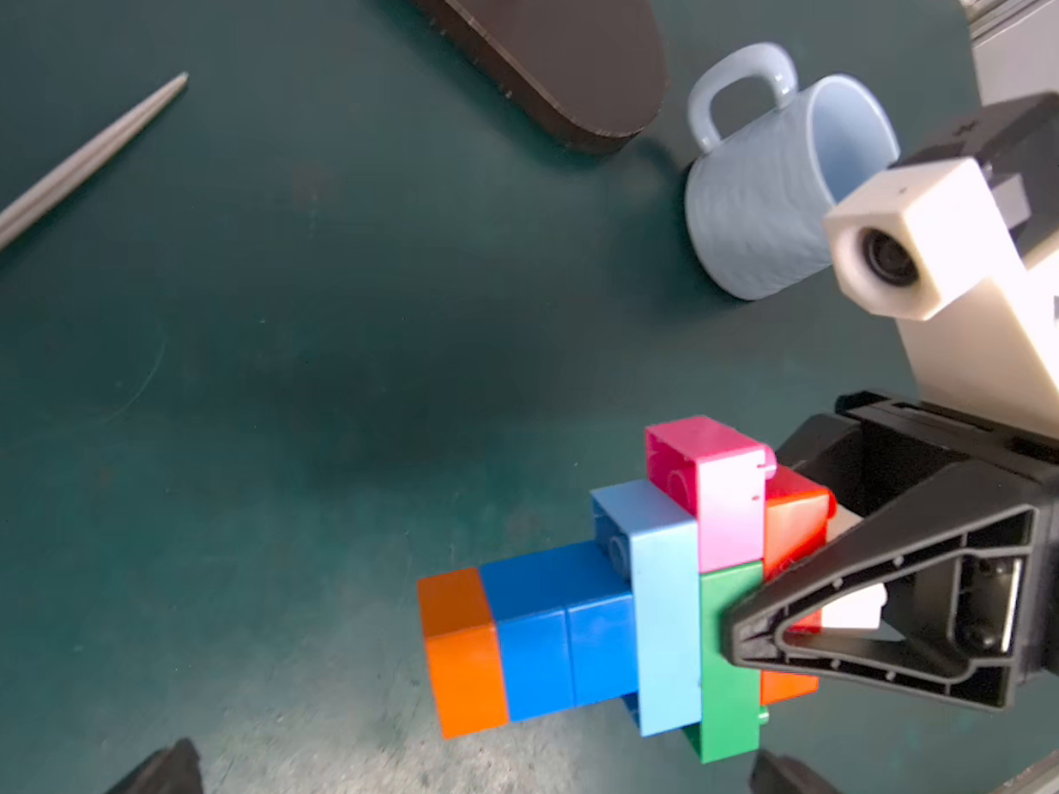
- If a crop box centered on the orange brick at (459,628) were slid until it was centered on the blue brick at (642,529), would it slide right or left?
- right
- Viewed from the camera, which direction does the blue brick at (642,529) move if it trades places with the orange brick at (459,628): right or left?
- left
